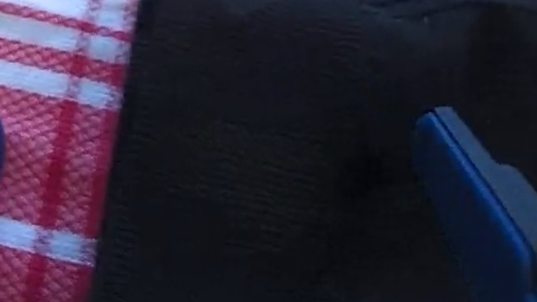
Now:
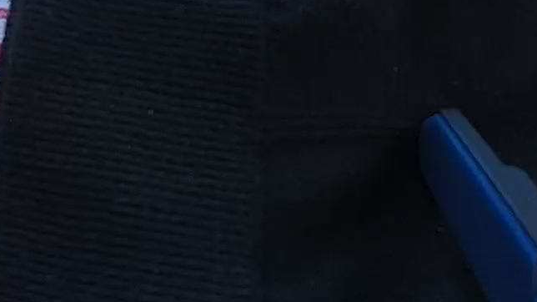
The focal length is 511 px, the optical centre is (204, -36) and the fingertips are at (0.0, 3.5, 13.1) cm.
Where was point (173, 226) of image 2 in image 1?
[276, 248]
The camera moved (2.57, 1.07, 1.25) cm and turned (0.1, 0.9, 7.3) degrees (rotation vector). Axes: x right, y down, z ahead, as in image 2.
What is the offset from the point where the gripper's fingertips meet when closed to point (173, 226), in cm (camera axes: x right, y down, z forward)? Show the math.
Match in image 1: (276, 248)
Lens distortion: too large to triangulate
Depth ≈ 8.0 cm
Right of the camera ≈ -0.5 cm
Down from the camera ≈ 4.5 cm
Offset = (right, down, depth) − fingertips = (-0.5, 4.5, 8.0) − (0.0, 3.5, 13.1) = (-0.5, 1.0, -5.1) cm
Is that point where the fingertips would close? no
